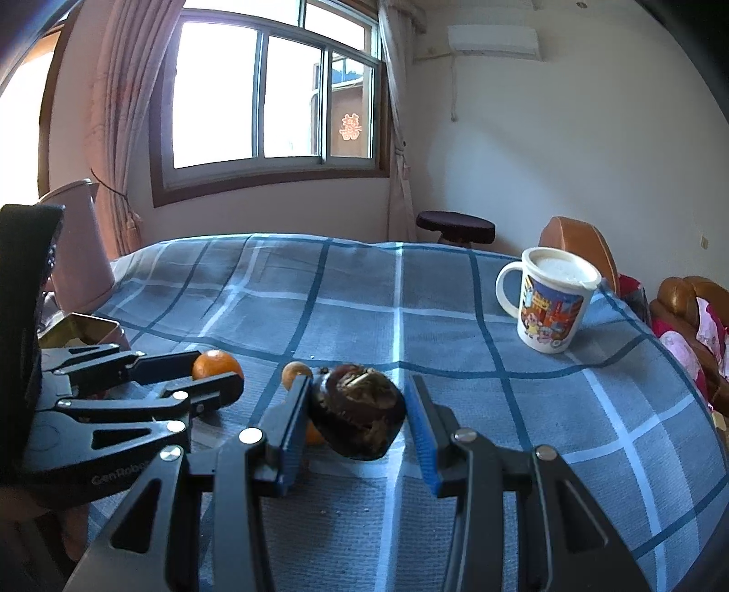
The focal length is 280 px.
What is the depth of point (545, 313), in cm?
23.9
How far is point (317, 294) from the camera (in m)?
0.343
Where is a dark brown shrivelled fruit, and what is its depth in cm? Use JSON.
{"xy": [357, 416], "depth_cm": 10.0}
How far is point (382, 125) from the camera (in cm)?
195.2
